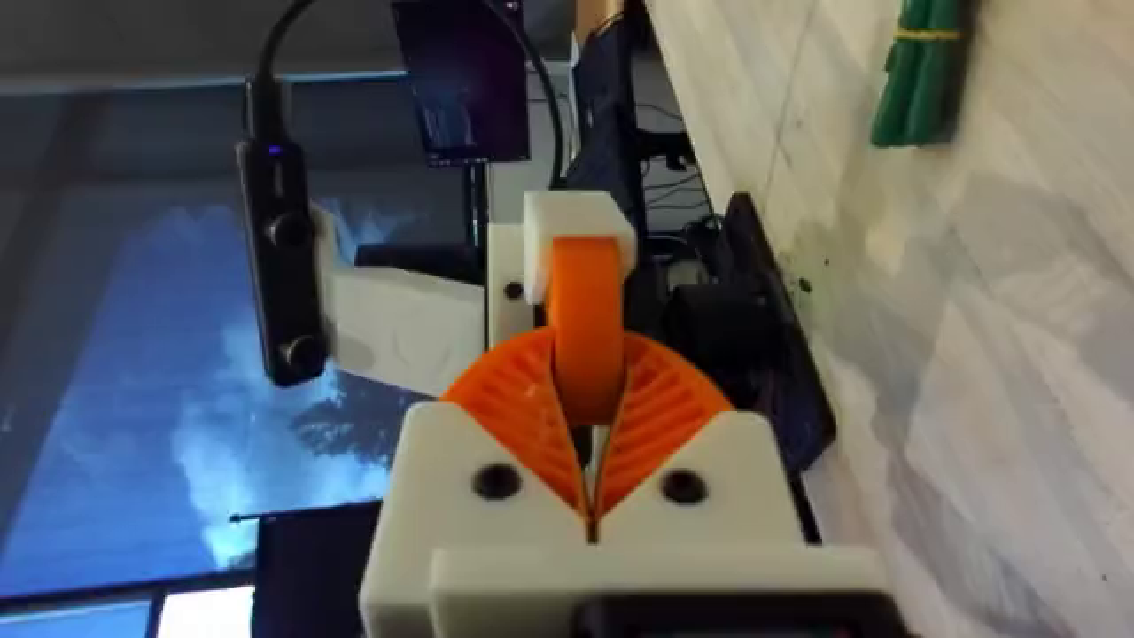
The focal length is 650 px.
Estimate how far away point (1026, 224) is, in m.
0.233
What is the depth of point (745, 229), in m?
0.477
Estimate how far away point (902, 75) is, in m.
0.262
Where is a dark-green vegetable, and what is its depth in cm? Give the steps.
Location: (922, 71)
Edges: (885, 66), (963, 81)
Span in pixels = sqrt((963 - 885)^2 + (81 - 66)^2) = 79 px
Physical span ≈ 3.1 cm
Distance = focal length * physical span / span in pixels = 650 * 3.1 / 79 = 25.5 cm
